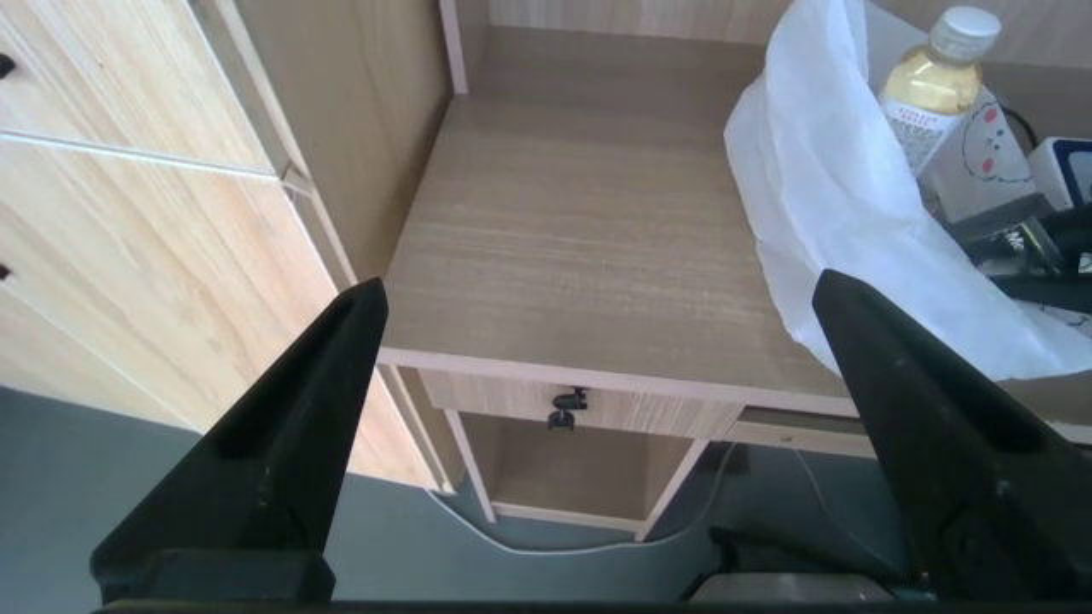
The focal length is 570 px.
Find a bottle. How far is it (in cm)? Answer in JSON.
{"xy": [934, 82], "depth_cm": 41.1}
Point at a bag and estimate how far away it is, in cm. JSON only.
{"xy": [840, 219], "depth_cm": 40.6}
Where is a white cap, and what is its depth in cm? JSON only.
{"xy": [964, 33], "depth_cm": 38.6}
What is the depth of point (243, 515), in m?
0.074
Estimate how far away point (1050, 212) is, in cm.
39.4
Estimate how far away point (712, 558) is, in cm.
102.4
